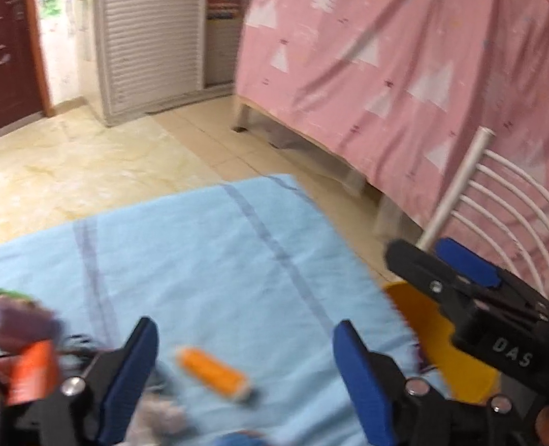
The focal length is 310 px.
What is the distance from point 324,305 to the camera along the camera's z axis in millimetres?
259

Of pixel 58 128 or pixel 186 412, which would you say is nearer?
pixel 186 412

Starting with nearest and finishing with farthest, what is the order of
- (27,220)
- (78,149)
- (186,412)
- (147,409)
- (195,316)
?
(147,409)
(186,412)
(195,316)
(27,220)
(78,149)

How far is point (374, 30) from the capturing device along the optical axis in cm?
114.6

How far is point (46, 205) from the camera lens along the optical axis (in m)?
1.266

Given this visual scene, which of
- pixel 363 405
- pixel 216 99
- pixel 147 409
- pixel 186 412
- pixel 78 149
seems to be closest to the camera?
pixel 363 405

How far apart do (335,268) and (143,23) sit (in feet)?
6.576

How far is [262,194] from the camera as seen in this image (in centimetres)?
34.7

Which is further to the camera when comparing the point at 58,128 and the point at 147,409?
the point at 58,128

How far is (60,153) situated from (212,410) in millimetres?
1978

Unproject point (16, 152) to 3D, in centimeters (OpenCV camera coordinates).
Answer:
(-171.4, -53.3, 154.7)

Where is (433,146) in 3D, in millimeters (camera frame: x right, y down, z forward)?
(652, -322, 1135)

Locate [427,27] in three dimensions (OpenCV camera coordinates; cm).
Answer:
(65.1, -82.0, 99.8)

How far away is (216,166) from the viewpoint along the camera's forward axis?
65.15 inches

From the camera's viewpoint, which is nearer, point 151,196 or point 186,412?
point 186,412

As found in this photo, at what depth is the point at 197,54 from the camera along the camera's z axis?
198.2 centimetres

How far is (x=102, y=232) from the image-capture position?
272 mm

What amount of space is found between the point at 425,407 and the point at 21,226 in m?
1.651

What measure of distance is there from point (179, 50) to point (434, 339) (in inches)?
85.60

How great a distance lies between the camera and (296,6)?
1308 millimetres

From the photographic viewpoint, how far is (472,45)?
2.912 ft

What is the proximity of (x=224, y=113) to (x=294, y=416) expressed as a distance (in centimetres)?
217.8

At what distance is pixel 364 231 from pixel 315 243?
1.224 m
